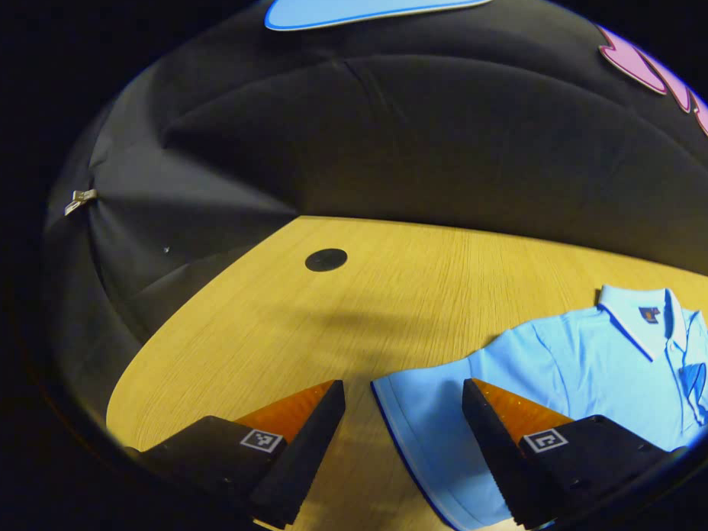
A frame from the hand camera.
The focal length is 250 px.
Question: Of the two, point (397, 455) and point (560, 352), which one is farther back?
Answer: point (560, 352)

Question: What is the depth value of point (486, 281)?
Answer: about 22.3 cm

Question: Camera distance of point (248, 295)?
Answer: about 25.0 cm

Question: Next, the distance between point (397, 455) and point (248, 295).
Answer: about 22.1 cm

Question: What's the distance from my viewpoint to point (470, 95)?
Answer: about 16.3 cm

